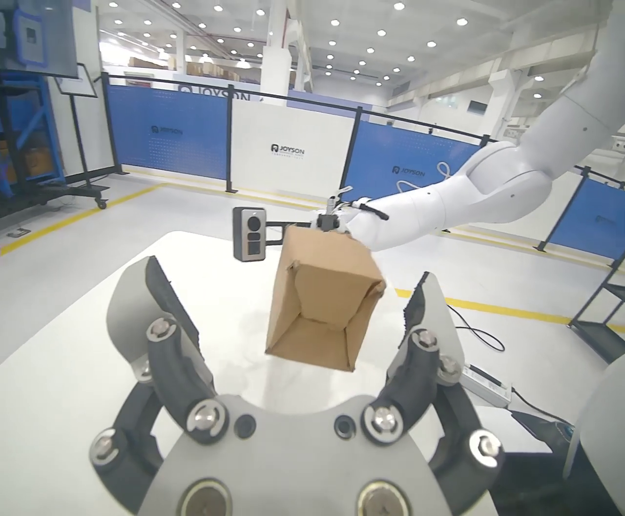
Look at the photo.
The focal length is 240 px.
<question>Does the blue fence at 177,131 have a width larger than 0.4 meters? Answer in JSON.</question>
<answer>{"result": true}</answer>
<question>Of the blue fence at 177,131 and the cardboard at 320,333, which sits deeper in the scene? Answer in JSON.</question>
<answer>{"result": "blue fence"}</answer>
